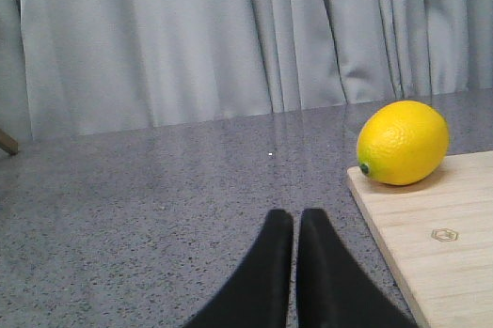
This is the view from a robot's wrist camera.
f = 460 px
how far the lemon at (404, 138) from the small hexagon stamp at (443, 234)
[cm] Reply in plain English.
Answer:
Roughly 8.0 centimeters.
